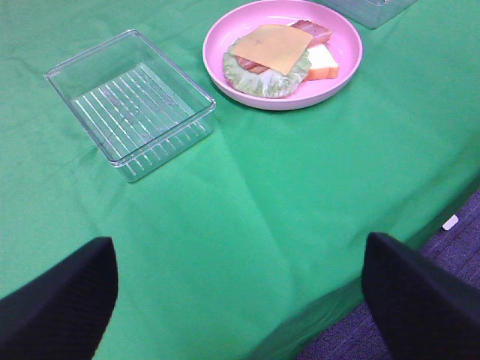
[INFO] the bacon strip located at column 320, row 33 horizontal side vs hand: right
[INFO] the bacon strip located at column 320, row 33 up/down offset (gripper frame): 58 mm up
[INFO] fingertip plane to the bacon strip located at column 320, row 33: 430 mm
